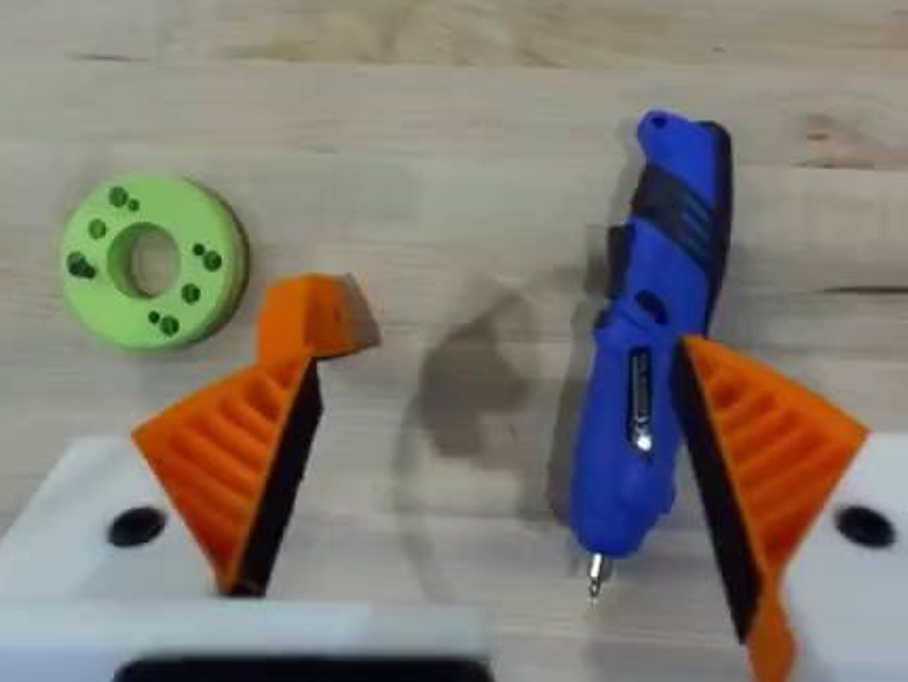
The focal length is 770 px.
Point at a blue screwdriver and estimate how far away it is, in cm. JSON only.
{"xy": [668, 245], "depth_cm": 34.2}
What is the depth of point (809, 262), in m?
0.37
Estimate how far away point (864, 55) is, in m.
0.37
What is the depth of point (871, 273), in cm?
37.2
